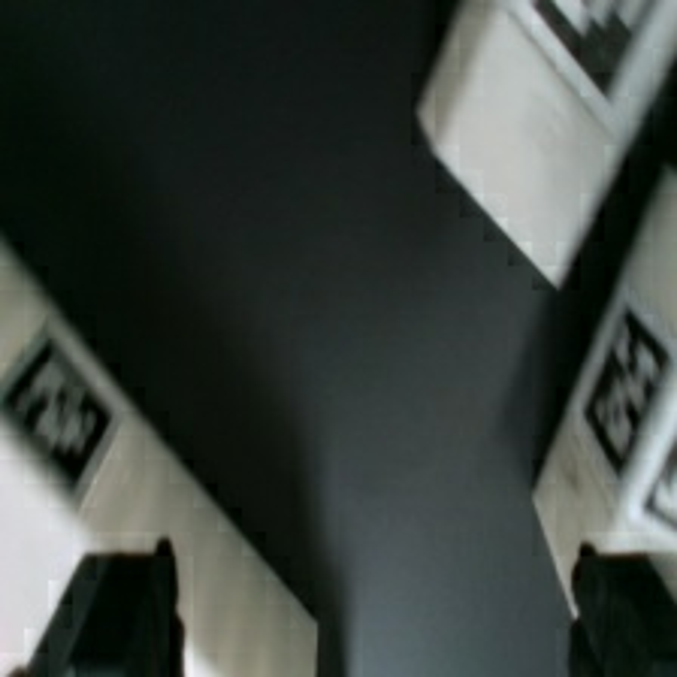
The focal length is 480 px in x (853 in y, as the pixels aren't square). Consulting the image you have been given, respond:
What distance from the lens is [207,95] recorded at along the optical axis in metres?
0.120

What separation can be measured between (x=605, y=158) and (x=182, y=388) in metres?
0.110

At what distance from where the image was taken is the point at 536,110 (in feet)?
0.291

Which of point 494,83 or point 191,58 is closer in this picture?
point 494,83

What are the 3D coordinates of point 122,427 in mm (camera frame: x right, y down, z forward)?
(-61, 15, 132)

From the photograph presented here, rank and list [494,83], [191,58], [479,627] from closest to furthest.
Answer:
[494,83] < [191,58] < [479,627]

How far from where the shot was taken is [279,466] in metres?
0.142

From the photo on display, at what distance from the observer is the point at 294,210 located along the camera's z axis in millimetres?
126

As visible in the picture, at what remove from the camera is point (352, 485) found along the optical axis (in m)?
0.143

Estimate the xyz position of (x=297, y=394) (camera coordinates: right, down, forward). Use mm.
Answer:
(-13, 10, 137)

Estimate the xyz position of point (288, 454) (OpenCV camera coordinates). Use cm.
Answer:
(-1.6, 2.0, 14.1)

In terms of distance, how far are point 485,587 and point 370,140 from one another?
8.7 cm

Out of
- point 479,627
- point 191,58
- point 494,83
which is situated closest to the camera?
point 494,83

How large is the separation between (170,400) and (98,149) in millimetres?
42

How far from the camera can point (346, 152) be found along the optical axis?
12.2 cm

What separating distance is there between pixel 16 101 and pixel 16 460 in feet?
0.169

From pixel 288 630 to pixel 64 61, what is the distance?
105mm

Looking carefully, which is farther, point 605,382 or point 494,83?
point 605,382

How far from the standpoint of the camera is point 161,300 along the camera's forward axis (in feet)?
0.432

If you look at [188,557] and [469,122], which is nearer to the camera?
[469,122]

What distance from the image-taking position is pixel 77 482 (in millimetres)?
115

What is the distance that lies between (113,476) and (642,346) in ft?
0.430

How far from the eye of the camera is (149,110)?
0.396 ft
